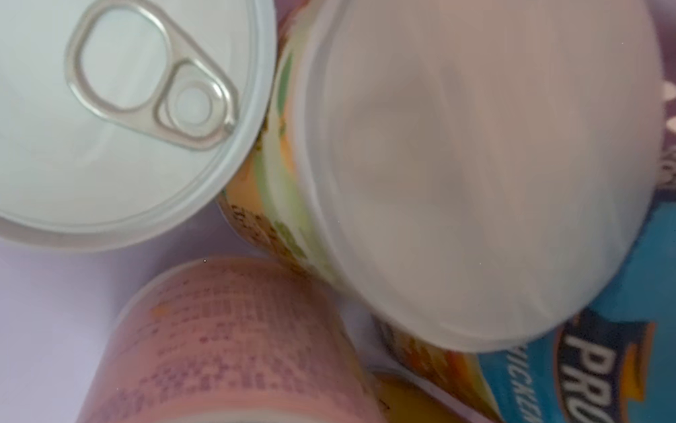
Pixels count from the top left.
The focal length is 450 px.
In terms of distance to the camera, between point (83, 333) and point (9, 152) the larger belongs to point (83, 333).
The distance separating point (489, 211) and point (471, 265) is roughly one centimetre.
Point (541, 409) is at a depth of eleven centimetres.
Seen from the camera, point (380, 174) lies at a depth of eight centimetres.
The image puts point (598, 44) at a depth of nine centimetres.
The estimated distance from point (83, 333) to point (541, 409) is twelve centimetres.
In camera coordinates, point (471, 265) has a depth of nine centimetres.
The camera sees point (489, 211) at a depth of nine centimetres.
